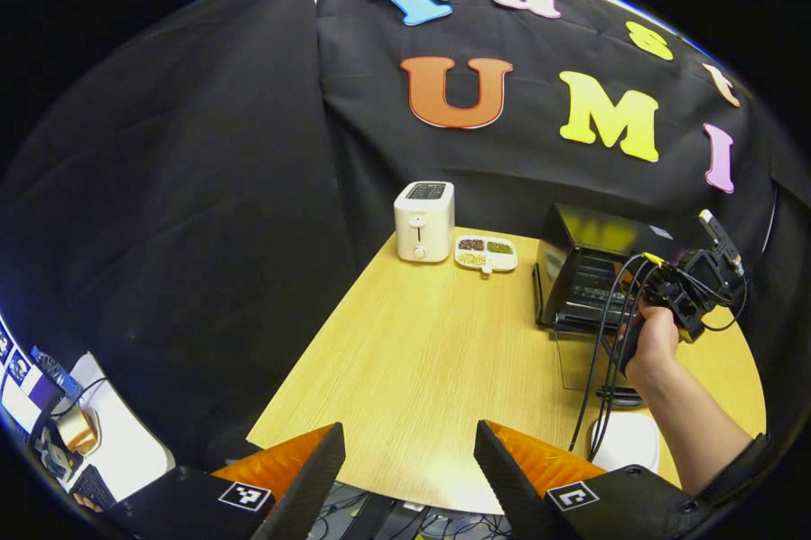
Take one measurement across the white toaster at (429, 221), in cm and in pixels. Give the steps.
Actual span ≈ 12.8 cm
Opposite edges: (396, 221), (453, 221)
Apparent span = 453 − 396 = 57 px
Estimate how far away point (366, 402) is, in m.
0.393
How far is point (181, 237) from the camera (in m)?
0.454
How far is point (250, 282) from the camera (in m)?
0.672
